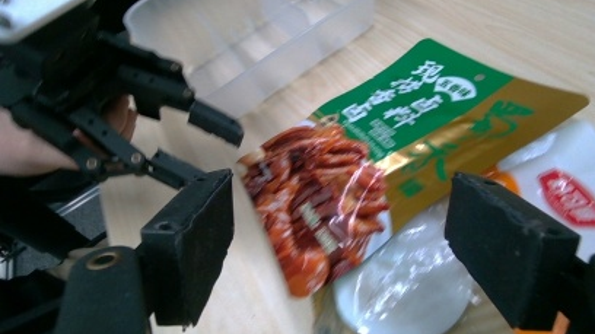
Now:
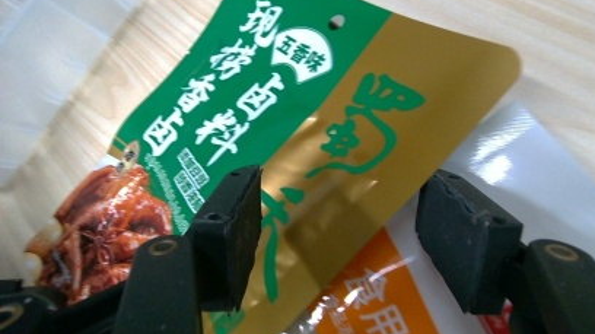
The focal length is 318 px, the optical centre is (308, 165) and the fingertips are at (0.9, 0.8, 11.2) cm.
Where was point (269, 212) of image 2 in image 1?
[435, 152]
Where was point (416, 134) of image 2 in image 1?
[528, 124]
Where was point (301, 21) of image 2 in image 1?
[455, 73]
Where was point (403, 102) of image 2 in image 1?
[521, 112]
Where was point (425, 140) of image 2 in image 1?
[533, 127]
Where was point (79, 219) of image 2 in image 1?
[286, 147]
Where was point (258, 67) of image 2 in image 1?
[425, 91]
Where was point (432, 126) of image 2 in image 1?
[537, 121]
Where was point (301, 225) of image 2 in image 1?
[456, 156]
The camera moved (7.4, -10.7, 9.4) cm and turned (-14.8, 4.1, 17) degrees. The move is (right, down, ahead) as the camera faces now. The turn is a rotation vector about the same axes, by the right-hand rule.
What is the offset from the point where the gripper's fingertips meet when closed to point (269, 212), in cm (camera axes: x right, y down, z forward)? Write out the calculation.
Match in image 1: (435, 152)
Lens distortion: small
Corrected for the turn = (435, 152) rotated by (14.8, -4.1, -17) degrees = (394, 34)
Disparity in y = 34 - 212 = -178 px
Pixels from centre = 34 - 165 = -131 px
Depth = (focal length * move down - pixels from centre * move ahead) / disparity = (318 * (-10.7) - (-131) * 9.4) / (-178) = (-3402.6 - (-1231.4)) / (-178) = -2171.2 / (-178) = 12.2 cm
Right of the camera = (x - centre x) * depth / focal length = (269 - 308) * 12.2 / 318 = -1.5 cm
Down from the camera = (y - centre y) * depth / focal length = (212 - 165) * 12.2 / 318 = 1.8 cm
Offset = (right, down, depth) - fingertips = (-1.5, 1.8, 12.2) - (0.9, 0.8, 11.2) = (-2.4, 1.0, 1.0) cm
Would closing now pinch that exact spot? maybe
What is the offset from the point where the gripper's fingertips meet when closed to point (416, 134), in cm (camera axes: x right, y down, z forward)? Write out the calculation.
Match in image 1: (528, 124)
Lens distortion: small
Corrected for the turn = (528, 124) rotated by (14.8, -4.1, -17) degrees = (480, -24)
Disparity in y = -24 - 134 = -158 px
Pixels from centre = -24 - 165 = -189 px
Depth = (focal length * move down - pixels from centre * move ahead) / disparity = (318 * (-10.7) - (-189) * 9.4) / (-158) = (-3402.6 - (-1776.6)) / (-158) = -1626 / (-158) = 10.3 cm
Right of the camera = (x - centre x) * depth / focal length = (416 - 308) * 10.3 / 318 = 3.5 cm
Down from the camera = (y - centre y) * depth / focal length = (134 - 165) * 10.3 / 318 = -1.0 cm
Offset = (right, down, depth) - fingertips = (3.5, -1.0, 10.3) - (0.9, 0.8, 11.2) = (2.6, -1.8, -0.9) cm
Would closing now pinch that exact spot? no
